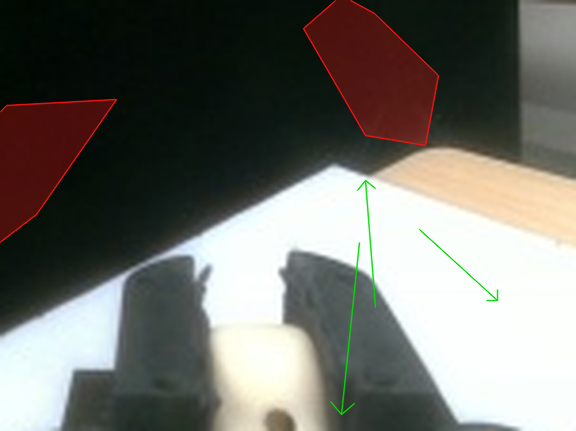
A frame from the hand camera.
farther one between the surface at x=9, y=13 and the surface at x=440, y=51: surface at x=440, y=51
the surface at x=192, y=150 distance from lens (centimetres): 133
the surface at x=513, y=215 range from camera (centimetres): 56
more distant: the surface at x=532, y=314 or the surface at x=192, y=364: surface at x=532, y=314
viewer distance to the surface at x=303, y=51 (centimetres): 148
